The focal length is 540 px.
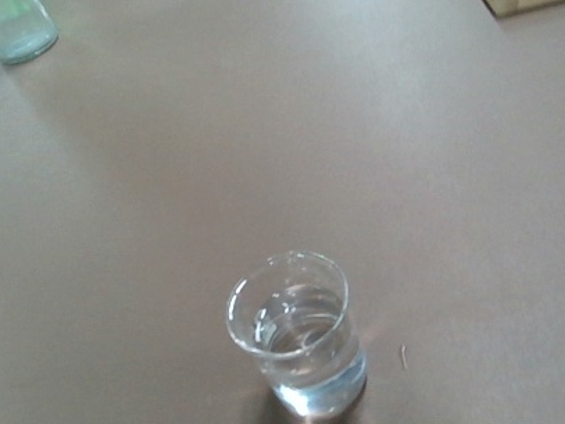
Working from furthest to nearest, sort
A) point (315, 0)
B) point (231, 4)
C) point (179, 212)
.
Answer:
1. point (231, 4)
2. point (315, 0)
3. point (179, 212)

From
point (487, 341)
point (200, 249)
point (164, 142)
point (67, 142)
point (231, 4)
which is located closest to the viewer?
point (487, 341)

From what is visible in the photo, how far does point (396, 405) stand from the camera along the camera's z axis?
0.730 feet

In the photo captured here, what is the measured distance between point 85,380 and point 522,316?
0.22 m

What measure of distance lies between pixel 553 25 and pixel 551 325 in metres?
0.25

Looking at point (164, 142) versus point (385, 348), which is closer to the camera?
point (385, 348)

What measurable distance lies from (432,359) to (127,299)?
173mm

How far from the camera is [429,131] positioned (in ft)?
1.11

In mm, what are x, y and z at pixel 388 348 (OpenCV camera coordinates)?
(49, 63, 242)

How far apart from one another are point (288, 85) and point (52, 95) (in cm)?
23.8

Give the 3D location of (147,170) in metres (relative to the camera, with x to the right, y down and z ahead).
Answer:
(-0.096, -0.029, 0.391)

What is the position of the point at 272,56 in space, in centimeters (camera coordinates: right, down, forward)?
(-0.7, -12.9, 45.9)

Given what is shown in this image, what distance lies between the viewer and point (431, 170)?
315mm

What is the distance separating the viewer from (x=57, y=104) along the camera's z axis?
19.65 inches

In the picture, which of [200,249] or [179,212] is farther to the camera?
[179,212]

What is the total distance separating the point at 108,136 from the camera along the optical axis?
1.436 ft

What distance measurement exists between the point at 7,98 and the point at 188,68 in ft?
0.62

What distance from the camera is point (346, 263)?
28.3 centimetres

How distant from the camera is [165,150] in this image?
0.40 m

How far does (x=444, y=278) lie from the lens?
0.26 meters

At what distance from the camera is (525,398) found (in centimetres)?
20.9

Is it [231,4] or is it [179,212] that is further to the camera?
[231,4]

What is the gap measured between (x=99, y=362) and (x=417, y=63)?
0.964 feet
